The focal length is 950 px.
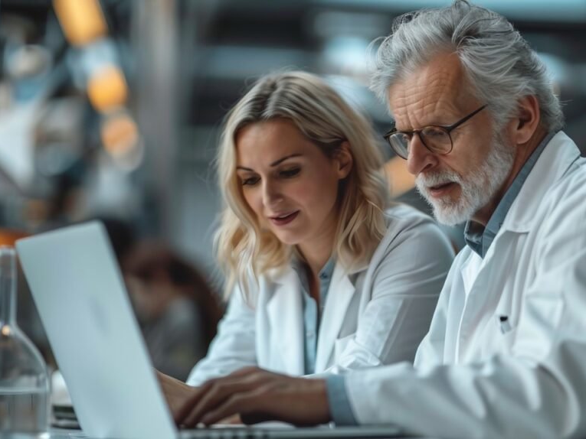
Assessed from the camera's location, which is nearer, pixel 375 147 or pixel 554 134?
pixel 554 134

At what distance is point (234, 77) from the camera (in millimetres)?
10109

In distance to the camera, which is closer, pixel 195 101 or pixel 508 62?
pixel 508 62

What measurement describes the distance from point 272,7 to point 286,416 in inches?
285

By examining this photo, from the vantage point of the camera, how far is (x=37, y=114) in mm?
4643

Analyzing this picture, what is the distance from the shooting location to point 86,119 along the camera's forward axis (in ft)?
24.8

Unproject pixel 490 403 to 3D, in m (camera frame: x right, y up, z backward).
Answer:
(0.25, -0.24, -1.21)

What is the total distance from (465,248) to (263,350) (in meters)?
0.66

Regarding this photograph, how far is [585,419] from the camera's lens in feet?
3.96

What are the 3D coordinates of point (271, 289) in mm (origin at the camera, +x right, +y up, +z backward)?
(-52, -172, -2334)

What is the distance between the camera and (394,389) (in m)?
1.22

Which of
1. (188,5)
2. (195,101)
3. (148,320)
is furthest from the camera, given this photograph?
(195,101)

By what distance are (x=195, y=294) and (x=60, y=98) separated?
7.45 feet

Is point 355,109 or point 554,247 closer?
point 554,247

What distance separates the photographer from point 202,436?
3.61ft

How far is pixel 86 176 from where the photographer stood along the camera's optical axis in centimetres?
845

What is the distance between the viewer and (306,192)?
6.86 ft

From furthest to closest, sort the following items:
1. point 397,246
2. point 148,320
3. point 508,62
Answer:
1. point 148,320
2. point 397,246
3. point 508,62

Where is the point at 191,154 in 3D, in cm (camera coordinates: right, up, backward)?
(-142, 92, -1334)

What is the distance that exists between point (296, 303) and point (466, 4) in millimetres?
812

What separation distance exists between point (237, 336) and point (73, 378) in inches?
42.2

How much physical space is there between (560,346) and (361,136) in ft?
3.41

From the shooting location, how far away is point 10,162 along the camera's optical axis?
4.14 meters
